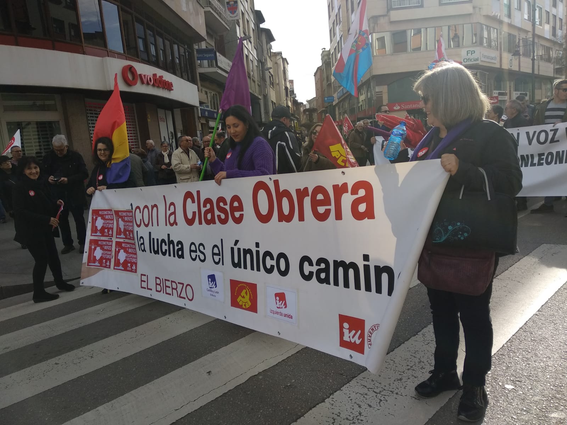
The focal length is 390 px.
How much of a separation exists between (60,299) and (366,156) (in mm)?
8024

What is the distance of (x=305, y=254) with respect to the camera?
8.91ft

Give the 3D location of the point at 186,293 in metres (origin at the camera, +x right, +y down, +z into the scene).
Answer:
(-0.94, 0.78, 3.77)

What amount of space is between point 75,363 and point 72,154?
15.9ft

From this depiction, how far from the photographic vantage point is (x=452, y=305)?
90.2 inches

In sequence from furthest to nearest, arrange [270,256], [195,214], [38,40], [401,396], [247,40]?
[247,40] > [38,40] > [195,214] > [270,256] > [401,396]

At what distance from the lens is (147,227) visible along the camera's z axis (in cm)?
418

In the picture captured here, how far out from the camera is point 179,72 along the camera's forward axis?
21.6 metres

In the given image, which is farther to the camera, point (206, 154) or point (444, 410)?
point (206, 154)

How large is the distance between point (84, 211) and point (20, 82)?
445 cm

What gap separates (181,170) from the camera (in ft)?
25.2

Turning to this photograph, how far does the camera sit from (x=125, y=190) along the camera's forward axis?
4449 mm

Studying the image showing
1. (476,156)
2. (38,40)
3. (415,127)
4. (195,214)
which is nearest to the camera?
(476,156)

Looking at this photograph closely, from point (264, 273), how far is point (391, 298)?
1.12m

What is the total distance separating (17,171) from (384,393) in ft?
16.1

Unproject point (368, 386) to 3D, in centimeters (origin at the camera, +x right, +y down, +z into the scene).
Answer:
(56, 115, 258)

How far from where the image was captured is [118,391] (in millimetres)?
2785

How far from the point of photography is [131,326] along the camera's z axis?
3.95 m

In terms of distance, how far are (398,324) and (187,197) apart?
2.23m

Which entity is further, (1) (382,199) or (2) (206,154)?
(2) (206,154)

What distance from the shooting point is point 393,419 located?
2234mm

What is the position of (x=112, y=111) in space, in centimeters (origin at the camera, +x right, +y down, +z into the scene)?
(-199, -117, 455)

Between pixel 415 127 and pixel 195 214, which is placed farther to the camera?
pixel 415 127
